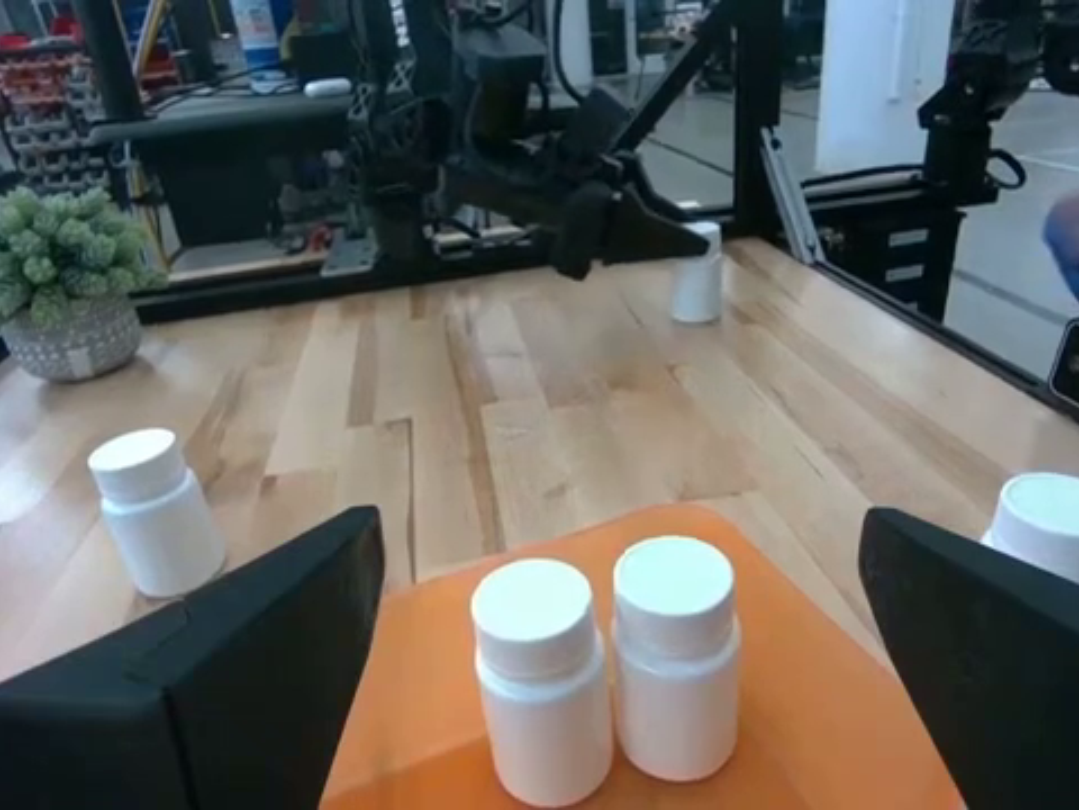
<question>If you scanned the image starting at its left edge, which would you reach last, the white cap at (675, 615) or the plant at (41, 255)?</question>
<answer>the white cap</answer>
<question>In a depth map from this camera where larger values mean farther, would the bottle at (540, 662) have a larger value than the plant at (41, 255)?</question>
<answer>no</answer>
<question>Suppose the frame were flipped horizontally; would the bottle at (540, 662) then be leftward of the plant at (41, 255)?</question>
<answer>yes</answer>
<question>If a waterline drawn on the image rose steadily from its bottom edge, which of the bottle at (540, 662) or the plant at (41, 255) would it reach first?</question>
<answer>the bottle</answer>
